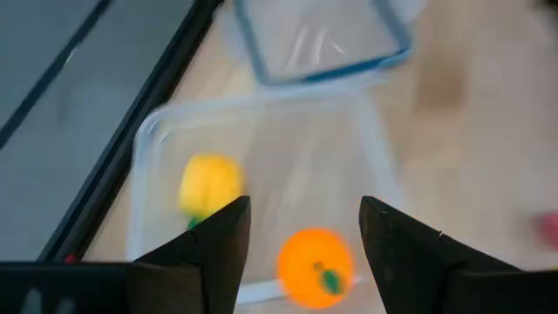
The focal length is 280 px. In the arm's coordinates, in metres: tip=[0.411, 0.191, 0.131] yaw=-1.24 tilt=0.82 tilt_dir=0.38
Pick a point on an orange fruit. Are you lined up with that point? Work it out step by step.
Orange fruit: pixel (316, 265)
Where the gripper would land if it went straight down: (305, 246)
Error right in the image ≈ 0.005 m
Error up in the image ≈ -0.012 m
Image right, in the arm's axes = (cos(yaw), sin(yaw)) = (cos(-1.24), sin(-1.24)) = (0.325, -0.946)
Image up, in the arm's axes = (-sin(yaw), cos(yaw)) = (0.946, 0.325)
Move = error right × image right + error up × image up = 0.005 × (0.325, -0.946) + (-0.012) × (0.946, 0.325) = (-0.010, -0.009) m
Target = tip + move = (0.411, 0.191) + (-0.010, -0.009) = (0.401, 0.182) m
Distance to move = √((-0.010)² + (-0.009)²) = 0.013 m
Lined up (within 0.02 m)? 0.013 < 0.02, so yes
